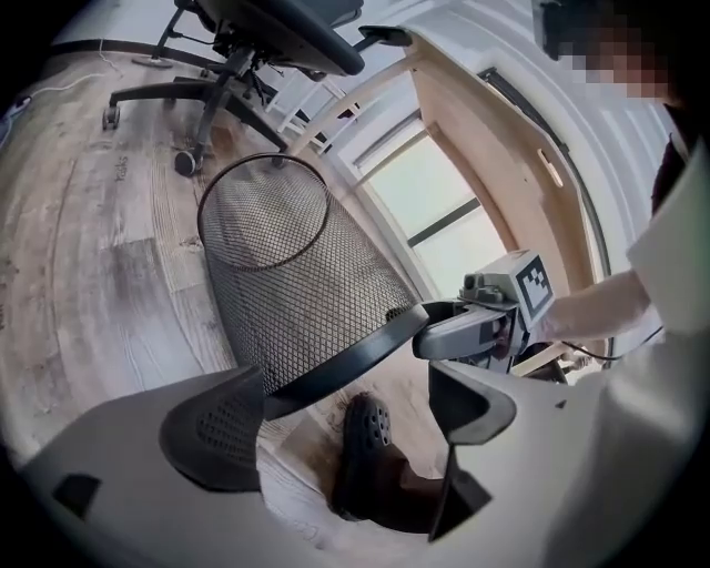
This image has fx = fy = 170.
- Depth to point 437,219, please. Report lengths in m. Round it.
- 1.28 metres
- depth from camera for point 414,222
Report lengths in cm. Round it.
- 137 centimetres
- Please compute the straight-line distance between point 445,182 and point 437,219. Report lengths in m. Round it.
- 0.32 metres
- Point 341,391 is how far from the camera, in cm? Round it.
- 35 centimetres
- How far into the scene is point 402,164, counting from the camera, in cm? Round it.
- 127 centimetres
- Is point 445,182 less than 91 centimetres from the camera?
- no
